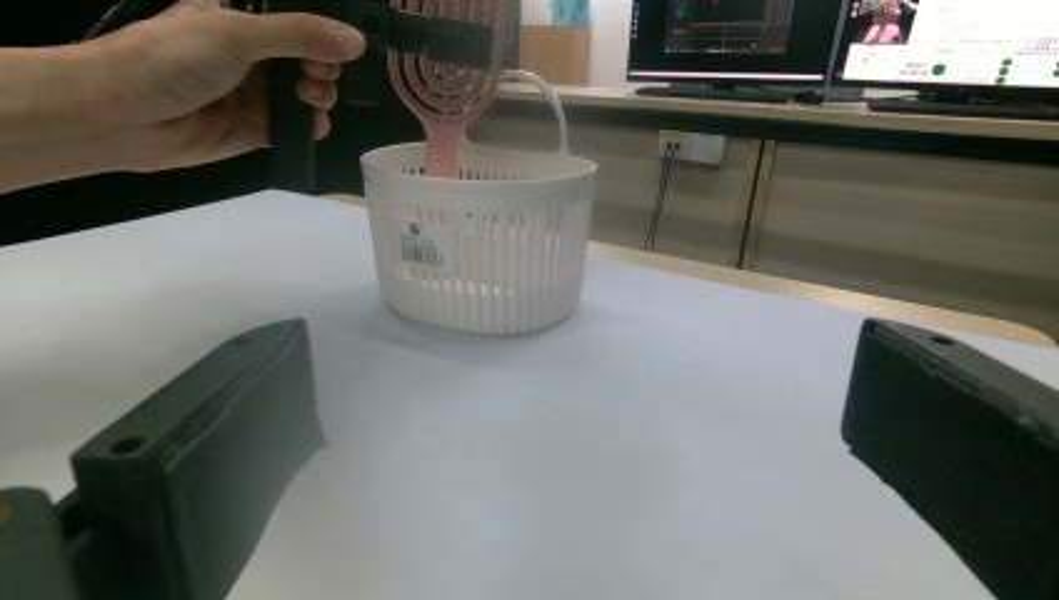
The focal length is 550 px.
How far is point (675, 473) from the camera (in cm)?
23.6
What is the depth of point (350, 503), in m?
0.217
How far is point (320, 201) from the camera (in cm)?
64.3
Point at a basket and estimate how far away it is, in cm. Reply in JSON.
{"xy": [480, 236], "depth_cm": 31.6}
